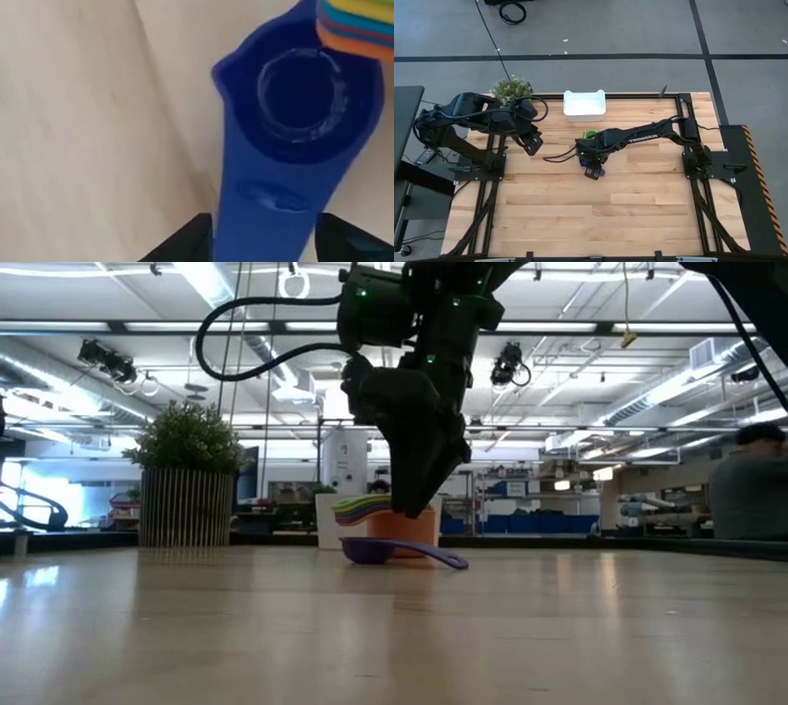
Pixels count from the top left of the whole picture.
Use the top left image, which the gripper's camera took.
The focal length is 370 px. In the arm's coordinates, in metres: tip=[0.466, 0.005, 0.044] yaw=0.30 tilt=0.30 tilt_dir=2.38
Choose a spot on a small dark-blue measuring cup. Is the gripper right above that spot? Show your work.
Small dark-blue measuring cup: pixel (299, 93)
Going straight down, the gripper lands at: (273, 211)
Error right in the picture ≈ 0.008 m
Error up in the picture ≈ 0.042 m
Picture right, in the arm's axes = (cos(yaw), sin(yaw)) = (cos(0.30), sin(0.30)) = (0.955, 0.296)
Picture up, in the arm's axes = (-sin(yaw), cos(yaw)) = (-0.296, 0.955)
Move = error right × picture right + error up × picture up = 0.008 × (0.955, 0.296) + 0.042 × (-0.296, 0.955) = (-0.005, 0.042) m
Target = tip + move = (0.466, 0.005) + (-0.005, 0.042) = (0.461, 0.047) m
Distance to move = √((-0.005)² + 0.042²) = 0.042 m
Lined up (within 0.02 m)? 0.042 ≥ 0.02, so no
